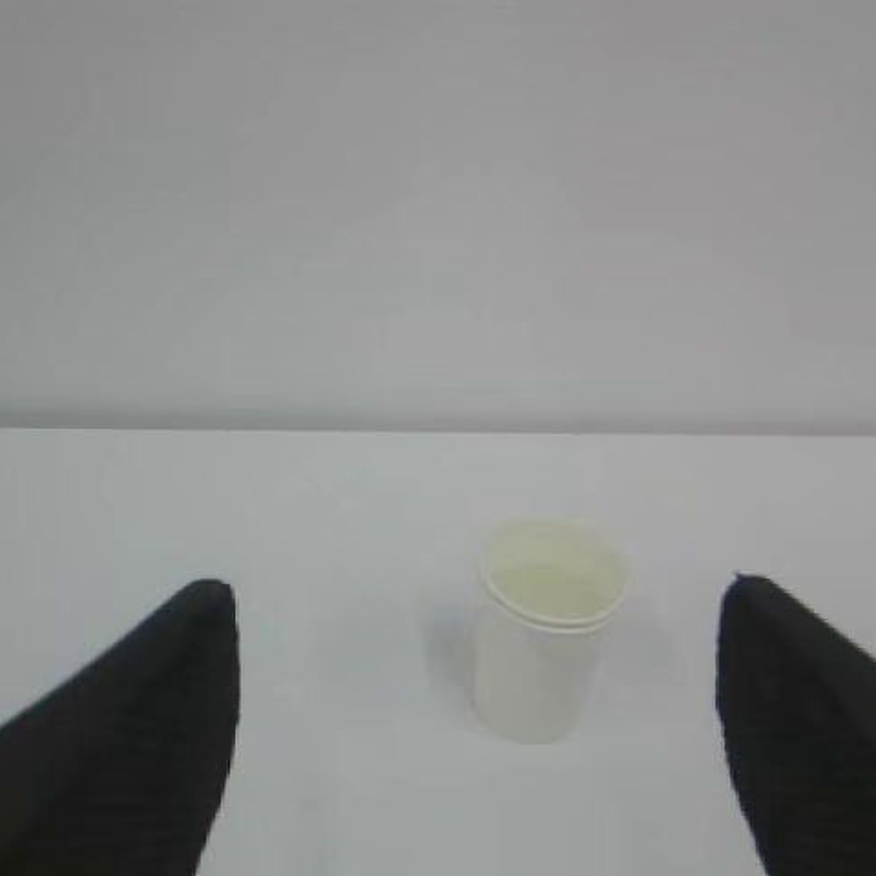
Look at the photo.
Question: What gripper opening do I need for the cup?
Answer: I'd put it at 57 mm.

Question: What's the biggest dimension of the cup?
Answer: close to 101 mm

Question: The cup — depth?
Answer: It's about 432 mm away.

